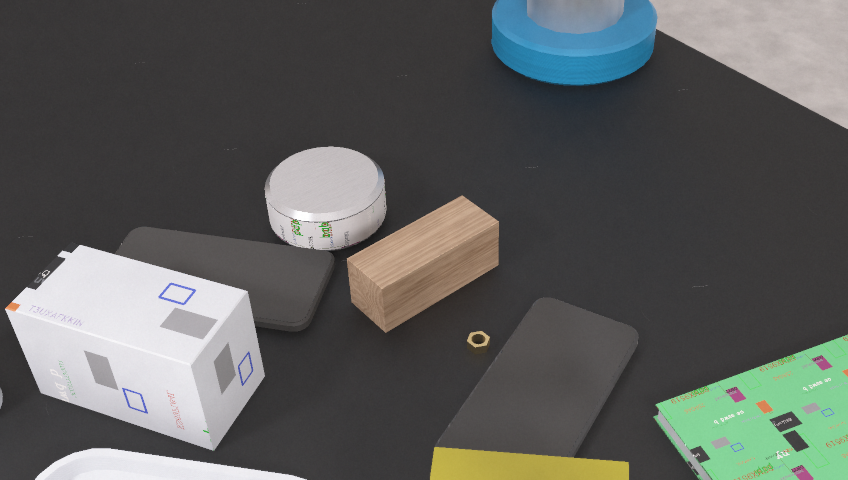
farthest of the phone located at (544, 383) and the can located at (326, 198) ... The can.
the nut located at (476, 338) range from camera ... 65.3 cm.
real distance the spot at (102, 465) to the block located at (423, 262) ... 22.5 cm.
